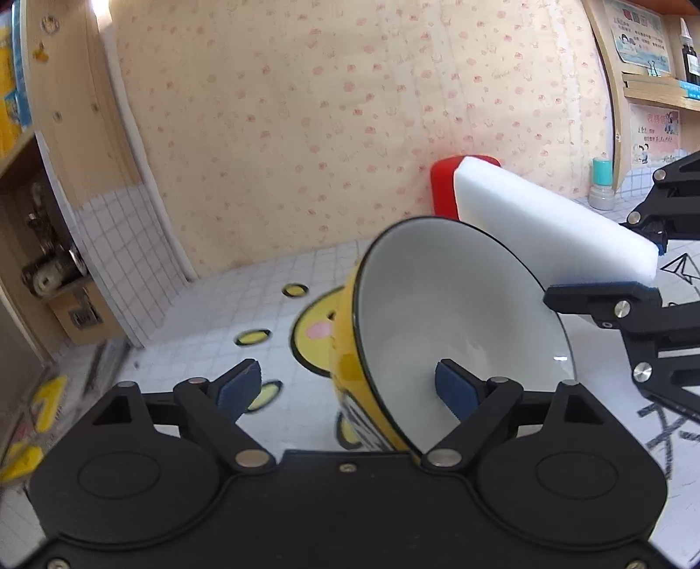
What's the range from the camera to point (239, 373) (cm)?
12 centimeters
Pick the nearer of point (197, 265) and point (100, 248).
point (100, 248)
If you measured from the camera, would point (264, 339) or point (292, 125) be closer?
point (264, 339)
